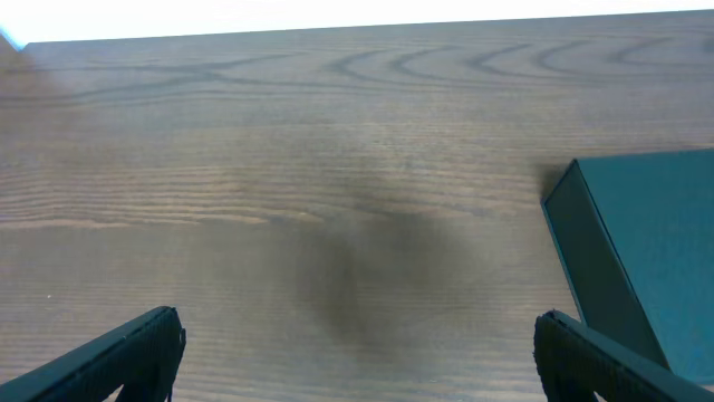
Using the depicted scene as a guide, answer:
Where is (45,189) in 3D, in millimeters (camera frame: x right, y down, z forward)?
(-386, -15, 438)

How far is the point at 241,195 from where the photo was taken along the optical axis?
41.8 cm

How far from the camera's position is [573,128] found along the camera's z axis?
1.456 ft

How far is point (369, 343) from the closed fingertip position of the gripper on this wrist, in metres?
0.25

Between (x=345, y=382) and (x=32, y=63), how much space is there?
2.252ft

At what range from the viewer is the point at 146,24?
57.7 cm

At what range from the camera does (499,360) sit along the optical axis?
0.31 metres

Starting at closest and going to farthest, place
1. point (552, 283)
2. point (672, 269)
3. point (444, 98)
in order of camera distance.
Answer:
1. point (672, 269)
2. point (552, 283)
3. point (444, 98)

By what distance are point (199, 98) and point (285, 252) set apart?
280mm

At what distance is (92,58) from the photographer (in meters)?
0.57

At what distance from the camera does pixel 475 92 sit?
48.5cm

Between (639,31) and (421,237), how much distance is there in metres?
0.48

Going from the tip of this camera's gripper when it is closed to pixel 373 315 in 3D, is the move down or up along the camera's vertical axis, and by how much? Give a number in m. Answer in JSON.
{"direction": "down", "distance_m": 0.073}

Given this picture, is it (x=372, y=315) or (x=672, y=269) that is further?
(x=372, y=315)

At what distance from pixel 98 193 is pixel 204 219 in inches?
5.74

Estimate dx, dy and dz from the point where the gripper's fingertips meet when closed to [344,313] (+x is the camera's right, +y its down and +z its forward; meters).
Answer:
(-0.014, 0.072, 0.247)

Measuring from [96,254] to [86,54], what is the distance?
38.4 cm

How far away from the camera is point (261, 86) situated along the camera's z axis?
51.5 centimetres

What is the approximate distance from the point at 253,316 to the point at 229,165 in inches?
7.52

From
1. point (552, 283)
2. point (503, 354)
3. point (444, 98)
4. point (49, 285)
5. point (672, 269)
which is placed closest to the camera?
point (672, 269)

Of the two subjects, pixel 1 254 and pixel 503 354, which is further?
pixel 1 254

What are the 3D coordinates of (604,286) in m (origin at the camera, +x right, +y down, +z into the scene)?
(0.199, 0.069, 0.292)

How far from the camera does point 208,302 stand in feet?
1.16

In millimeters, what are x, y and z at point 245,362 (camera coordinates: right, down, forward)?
(-103, 144, 324)

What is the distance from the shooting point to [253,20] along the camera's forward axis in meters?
0.57

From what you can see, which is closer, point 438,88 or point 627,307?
point 627,307

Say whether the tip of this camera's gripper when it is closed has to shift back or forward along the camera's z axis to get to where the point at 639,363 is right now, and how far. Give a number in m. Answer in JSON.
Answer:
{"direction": "back", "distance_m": 0.029}
